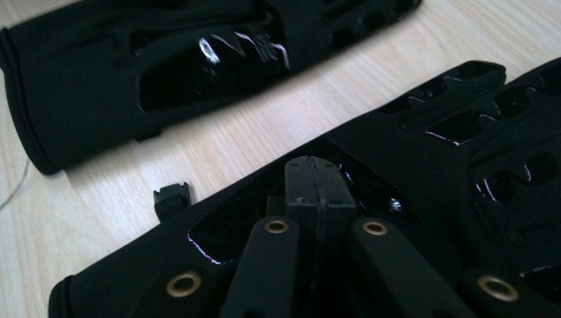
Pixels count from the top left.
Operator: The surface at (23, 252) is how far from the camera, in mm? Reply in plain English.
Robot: From the lens, the surface at (23, 252) is about 115 millimeters away.
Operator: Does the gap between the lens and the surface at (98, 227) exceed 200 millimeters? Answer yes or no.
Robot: no
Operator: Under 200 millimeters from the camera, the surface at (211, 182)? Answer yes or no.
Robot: yes
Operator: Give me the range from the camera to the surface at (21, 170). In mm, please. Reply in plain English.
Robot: From the lens, the surface at (21, 170) is about 128 millimeters away.
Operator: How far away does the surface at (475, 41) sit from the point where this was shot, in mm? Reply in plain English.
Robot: The estimated depth of the surface at (475, 41) from the camera is 141 millimeters.
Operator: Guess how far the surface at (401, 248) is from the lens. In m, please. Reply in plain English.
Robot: From where the picture was taken, the surface at (401, 248) is about 0.062 meters away.
